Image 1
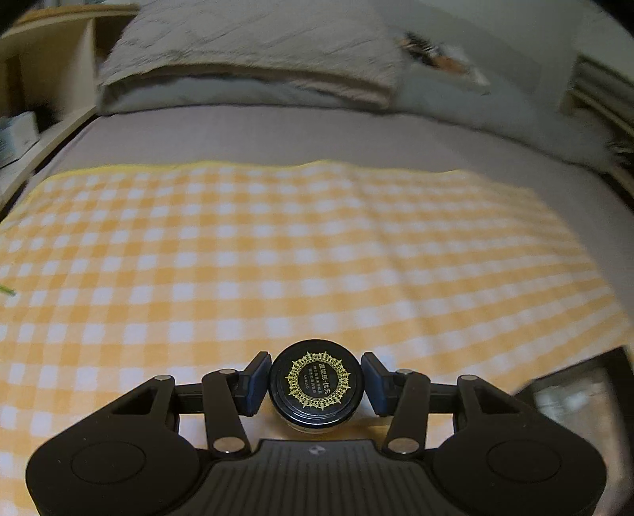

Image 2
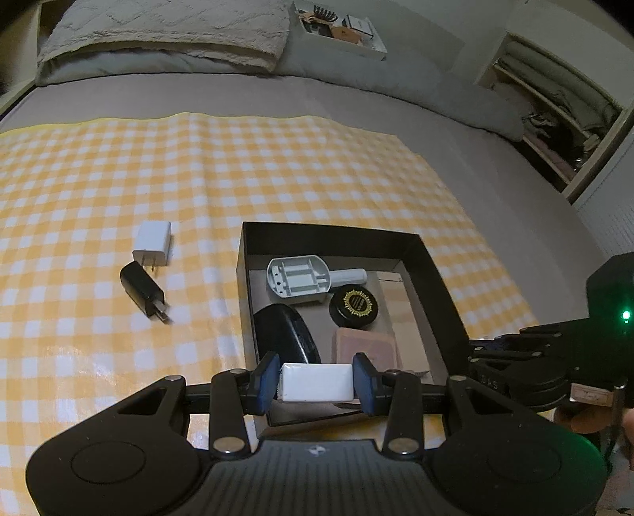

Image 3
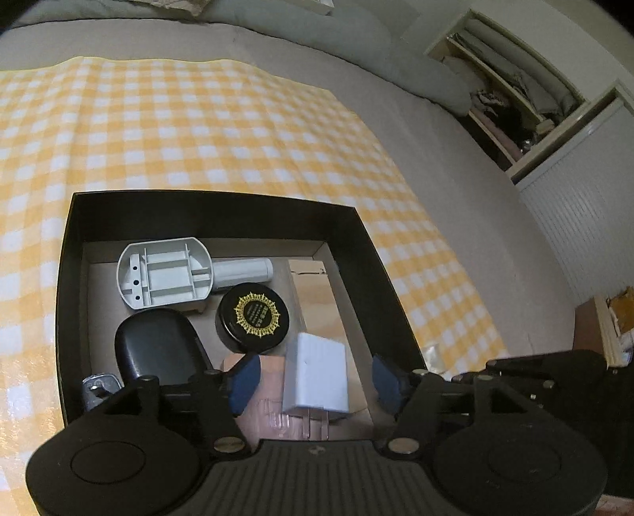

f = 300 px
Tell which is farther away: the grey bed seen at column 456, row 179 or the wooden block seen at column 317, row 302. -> the grey bed
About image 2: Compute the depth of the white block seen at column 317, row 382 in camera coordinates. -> about 137mm
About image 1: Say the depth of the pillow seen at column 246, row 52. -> about 468mm
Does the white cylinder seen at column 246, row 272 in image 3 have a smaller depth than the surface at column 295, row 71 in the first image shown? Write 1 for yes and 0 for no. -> 1
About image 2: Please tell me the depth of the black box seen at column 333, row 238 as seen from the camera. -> about 297mm
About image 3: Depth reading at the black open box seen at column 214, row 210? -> about 174mm
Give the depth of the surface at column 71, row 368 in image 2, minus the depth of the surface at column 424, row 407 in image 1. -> 102mm
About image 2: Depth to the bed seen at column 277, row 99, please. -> about 607mm
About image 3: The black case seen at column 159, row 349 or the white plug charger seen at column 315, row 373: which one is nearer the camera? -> the black case
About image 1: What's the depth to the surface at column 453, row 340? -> about 251mm
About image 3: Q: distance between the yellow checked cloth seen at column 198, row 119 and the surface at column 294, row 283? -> about 238mm
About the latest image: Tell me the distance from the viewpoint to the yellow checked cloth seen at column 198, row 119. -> about 286mm
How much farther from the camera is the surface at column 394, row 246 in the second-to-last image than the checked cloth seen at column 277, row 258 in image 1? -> 43mm
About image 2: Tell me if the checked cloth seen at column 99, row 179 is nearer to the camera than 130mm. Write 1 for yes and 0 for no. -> 0
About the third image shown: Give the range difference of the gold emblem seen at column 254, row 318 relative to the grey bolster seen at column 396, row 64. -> about -673mm
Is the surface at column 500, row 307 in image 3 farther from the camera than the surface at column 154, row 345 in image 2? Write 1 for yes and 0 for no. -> 1
